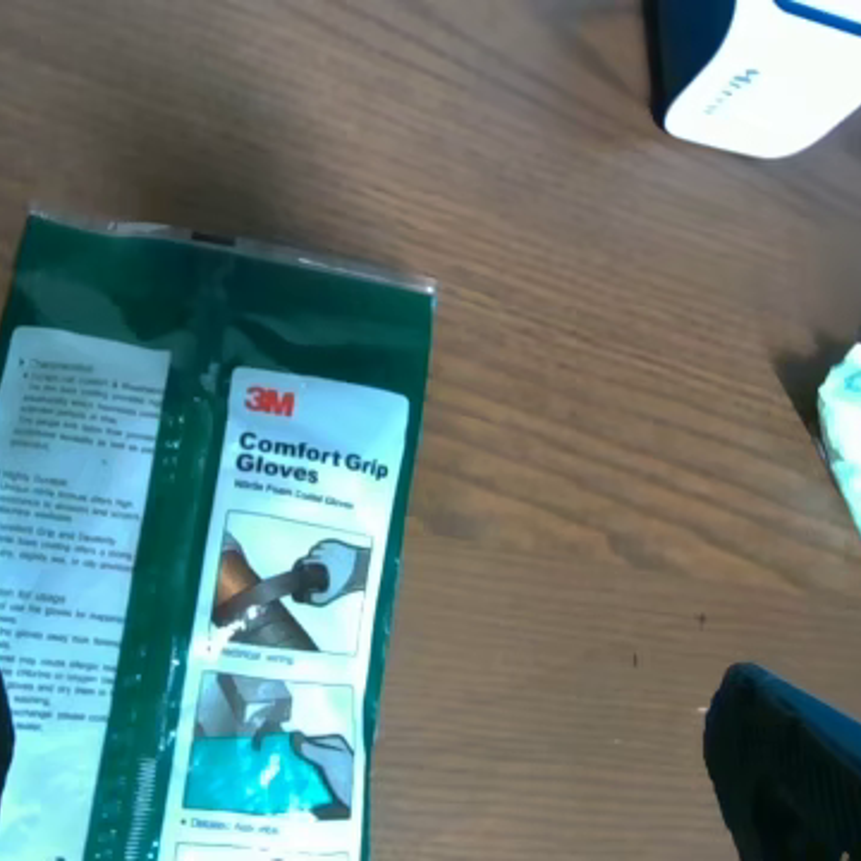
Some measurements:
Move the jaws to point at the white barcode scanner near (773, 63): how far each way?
right by 18.1 cm and up by 6.9 cm

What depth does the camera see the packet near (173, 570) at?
approximately 23.1 cm

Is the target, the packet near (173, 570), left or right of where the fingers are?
left

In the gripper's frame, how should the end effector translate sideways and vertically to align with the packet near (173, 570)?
left by 5.2 cm and down by 6.6 cm

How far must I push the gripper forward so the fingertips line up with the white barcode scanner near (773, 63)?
approximately 29.6 cm

